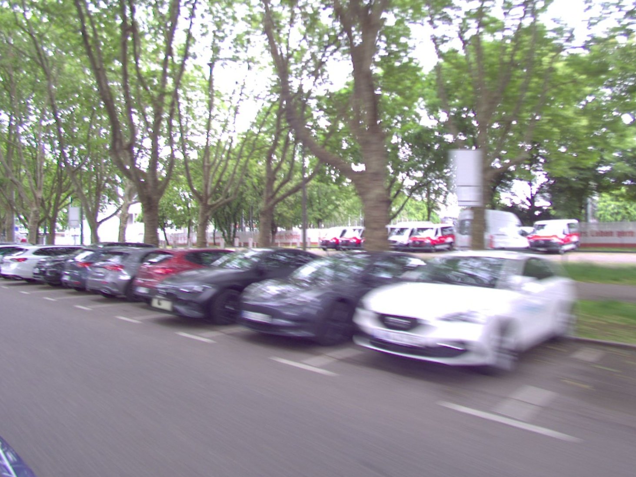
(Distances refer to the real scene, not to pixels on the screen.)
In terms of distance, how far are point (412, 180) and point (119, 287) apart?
15074mm

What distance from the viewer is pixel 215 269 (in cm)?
894

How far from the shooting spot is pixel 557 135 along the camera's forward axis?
2154 centimetres

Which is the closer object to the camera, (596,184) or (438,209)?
(596,184)

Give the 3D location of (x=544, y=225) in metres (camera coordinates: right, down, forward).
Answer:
(15.93, -0.92, 29.74)

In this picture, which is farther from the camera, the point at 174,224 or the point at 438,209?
the point at 174,224

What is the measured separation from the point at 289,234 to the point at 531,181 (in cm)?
4012

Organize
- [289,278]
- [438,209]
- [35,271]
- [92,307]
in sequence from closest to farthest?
1. [289,278]
2. [92,307]
3. [35,271]
4. [438,209]

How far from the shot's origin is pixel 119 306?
430 inches

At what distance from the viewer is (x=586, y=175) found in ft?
102

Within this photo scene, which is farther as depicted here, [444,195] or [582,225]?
[444,195]

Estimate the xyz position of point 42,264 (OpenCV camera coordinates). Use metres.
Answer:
(-9.32, 0.84, 15.27)

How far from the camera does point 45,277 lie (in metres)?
14.9

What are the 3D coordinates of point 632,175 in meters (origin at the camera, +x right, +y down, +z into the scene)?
(23.24, -4.52, 30.75)

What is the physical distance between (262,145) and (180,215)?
51.5 metres

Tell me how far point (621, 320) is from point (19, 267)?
18618 millimetres

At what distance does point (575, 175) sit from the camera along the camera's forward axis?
31053 mm

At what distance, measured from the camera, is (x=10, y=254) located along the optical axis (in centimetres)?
1732

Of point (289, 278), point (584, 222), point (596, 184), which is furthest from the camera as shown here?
point (584, 222)

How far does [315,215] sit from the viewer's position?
2347 inches

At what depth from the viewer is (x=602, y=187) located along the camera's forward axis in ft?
108

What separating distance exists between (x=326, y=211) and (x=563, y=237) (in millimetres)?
35582

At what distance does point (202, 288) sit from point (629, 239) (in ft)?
117
